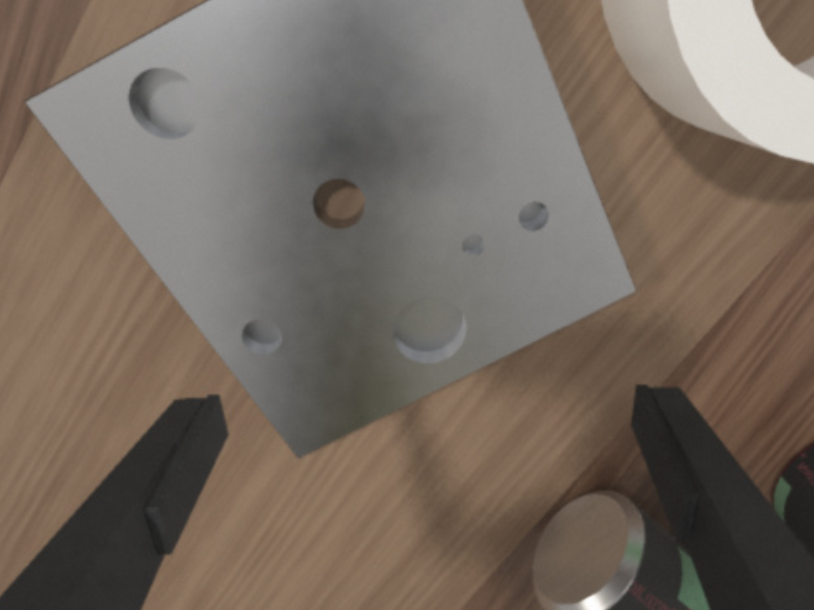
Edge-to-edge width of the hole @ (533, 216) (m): 0.010
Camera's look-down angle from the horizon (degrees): 66
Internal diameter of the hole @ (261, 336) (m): 0.013
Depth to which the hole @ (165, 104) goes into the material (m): 0.009
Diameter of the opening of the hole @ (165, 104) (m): 0.019
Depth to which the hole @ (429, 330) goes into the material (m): 0.009
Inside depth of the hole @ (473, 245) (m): 0.006
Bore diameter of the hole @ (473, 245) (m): 0.007
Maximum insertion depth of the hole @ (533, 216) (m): 0.010
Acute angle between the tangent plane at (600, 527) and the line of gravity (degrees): 0
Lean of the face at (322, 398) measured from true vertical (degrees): 90
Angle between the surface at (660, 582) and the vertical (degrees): 50
